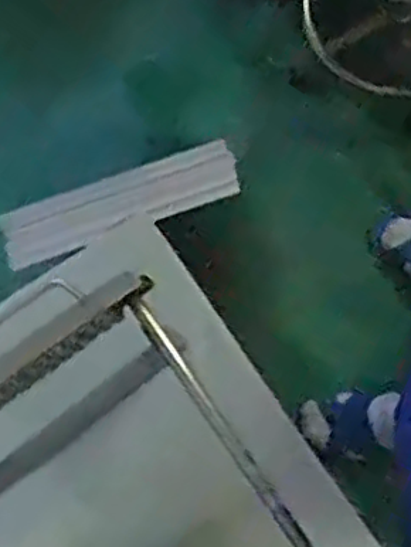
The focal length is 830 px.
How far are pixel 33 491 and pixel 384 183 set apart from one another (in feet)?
2.364

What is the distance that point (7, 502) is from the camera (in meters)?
0.898

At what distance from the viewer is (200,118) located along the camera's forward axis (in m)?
1.411

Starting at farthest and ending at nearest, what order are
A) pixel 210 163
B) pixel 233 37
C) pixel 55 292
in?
pixel 233 37, pixel 210 163, pixel 55 292

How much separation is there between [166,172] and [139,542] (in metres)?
0.413

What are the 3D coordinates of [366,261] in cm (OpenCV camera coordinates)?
(27.7, -2.1, 142.3)

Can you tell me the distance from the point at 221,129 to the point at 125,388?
0.614 metres

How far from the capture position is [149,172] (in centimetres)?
102.0

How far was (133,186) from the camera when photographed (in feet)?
3.367

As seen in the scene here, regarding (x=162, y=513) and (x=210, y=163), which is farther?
(x=210, y=163)

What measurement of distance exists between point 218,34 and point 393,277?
503mm

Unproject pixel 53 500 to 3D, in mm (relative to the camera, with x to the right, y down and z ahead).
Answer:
(-153, 229, 906)

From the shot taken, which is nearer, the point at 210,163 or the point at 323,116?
the point at 210,163

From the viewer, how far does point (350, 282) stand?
1.458 meters

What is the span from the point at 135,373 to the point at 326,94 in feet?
1.922

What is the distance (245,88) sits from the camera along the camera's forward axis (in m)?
1.315

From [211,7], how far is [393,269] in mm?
532

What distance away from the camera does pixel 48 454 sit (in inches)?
35.54

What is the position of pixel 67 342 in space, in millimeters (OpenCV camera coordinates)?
(-106, 51, 671)

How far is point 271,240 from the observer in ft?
4.654

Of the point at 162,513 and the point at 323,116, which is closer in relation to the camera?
the point at 162,513

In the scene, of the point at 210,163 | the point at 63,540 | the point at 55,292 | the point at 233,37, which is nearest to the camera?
the point at 55,292

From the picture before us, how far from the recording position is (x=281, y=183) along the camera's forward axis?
1.378 meters
